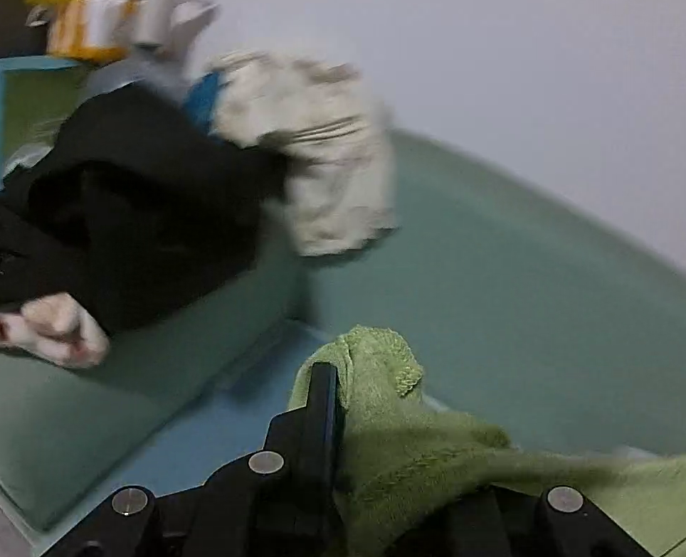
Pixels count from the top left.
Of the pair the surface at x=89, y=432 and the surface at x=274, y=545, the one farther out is the surface at x=89, y=432.
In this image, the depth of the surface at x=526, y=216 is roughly 23.0 inches.
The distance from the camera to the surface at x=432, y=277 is 26.0 inches.
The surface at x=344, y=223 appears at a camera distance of 26.8 inches.
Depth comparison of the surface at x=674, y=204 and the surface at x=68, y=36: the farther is the surface at x=68, y=36.
